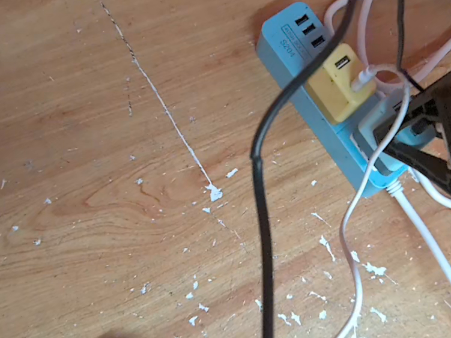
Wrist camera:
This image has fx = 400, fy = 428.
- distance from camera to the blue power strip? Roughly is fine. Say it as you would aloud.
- thirty-three centimetres
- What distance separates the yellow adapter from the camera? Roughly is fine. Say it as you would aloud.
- twenty-nine centimetres
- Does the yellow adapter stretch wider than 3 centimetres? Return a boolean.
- true
